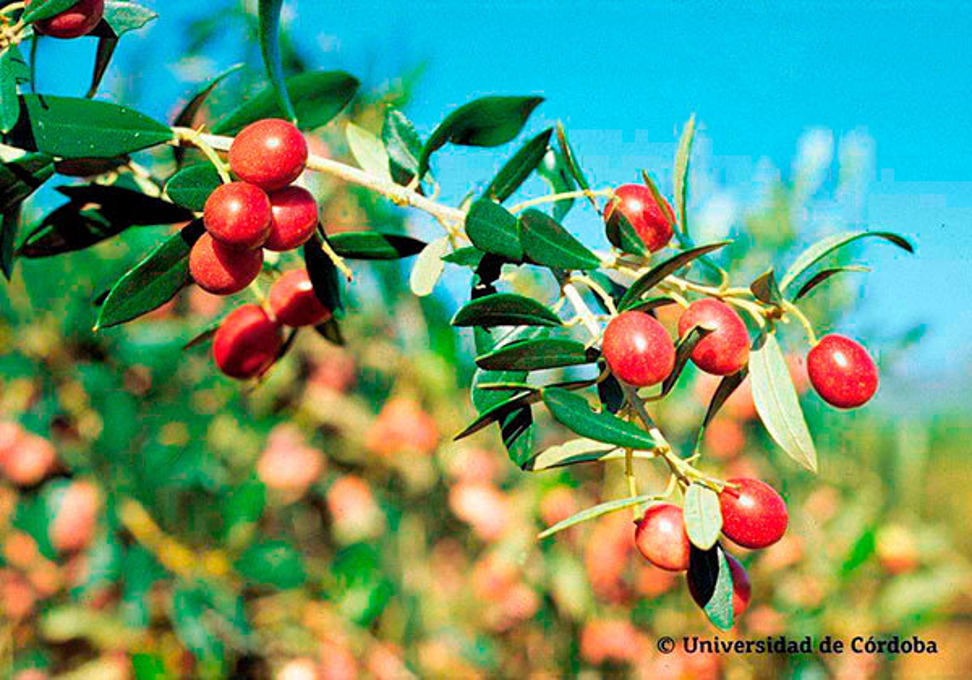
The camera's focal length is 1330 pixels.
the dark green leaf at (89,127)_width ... 1.6 centimeters
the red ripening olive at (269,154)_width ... 1.9 centimeters
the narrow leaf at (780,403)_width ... 1.1 centimeters
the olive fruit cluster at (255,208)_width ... 2.9 centimeters
